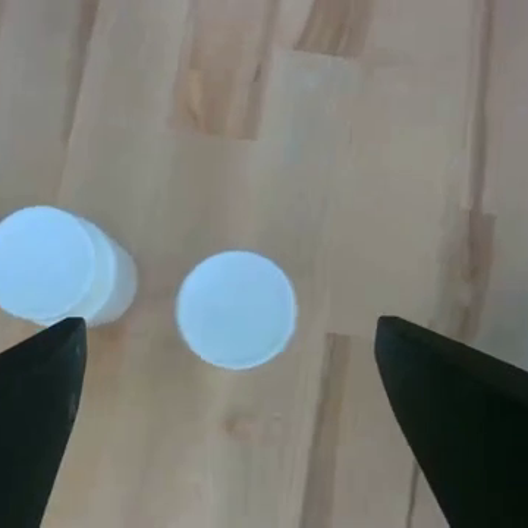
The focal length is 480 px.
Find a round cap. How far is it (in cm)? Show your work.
Location: (235, 310)
Endpoints: (195, 268), (280, 353)
Size in pixels = sqrt((280 - 195)^2 + (353 - 268)^2) = 120 px
True size ≈ 3.6 cm
Distance from the camera = focal length * true size / size in pixels = 480 * 3.6 / 120 = 14.4 cm
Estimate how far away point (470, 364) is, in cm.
7.7
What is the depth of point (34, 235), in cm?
14.8
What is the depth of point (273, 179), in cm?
22.1
